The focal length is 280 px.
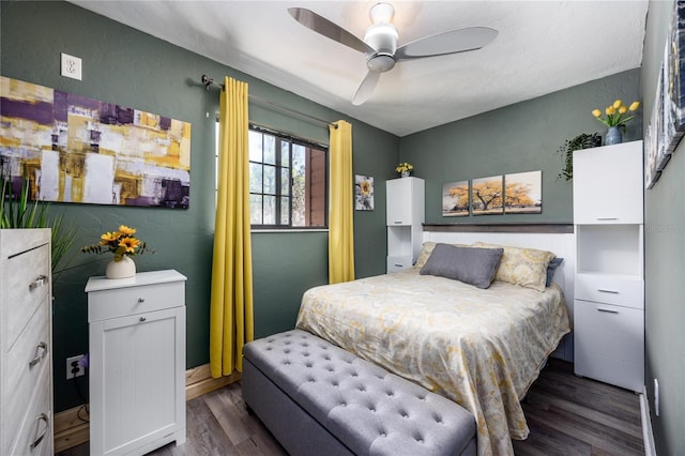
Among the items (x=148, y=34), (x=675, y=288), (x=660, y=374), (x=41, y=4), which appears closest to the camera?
(x=675, y=288)

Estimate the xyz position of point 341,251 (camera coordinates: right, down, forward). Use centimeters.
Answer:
(-1, 26, 312)

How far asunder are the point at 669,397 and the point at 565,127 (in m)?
2.56

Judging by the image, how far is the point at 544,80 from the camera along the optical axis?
2605mm

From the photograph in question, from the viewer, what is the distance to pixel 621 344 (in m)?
2.17

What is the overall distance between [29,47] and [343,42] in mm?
1791

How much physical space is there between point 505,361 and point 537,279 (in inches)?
50.8

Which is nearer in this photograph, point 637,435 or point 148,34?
point 637,435

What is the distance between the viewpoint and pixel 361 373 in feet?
4.96

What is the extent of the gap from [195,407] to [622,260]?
12.0 ft

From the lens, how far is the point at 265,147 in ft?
9.09

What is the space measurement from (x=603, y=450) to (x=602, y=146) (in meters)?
2.28

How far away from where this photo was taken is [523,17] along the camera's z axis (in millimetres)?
1838

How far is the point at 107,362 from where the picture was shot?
1.42m

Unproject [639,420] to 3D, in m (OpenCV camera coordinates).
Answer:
(1.88, 1.22, 1.78)

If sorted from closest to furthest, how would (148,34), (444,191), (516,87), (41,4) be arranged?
1. (41,4)
2. (148,34)
3. (516,87)
4. (444,191)

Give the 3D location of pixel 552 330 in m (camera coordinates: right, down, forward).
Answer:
(1.60, 0.78, 2.13)

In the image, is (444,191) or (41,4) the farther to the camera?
(444,191)

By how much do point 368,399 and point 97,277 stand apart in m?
1.70

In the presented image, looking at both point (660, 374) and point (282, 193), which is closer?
point (660, 374)

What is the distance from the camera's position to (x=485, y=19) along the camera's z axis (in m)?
1.85

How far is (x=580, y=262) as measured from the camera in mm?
2578

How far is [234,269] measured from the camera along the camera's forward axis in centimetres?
231
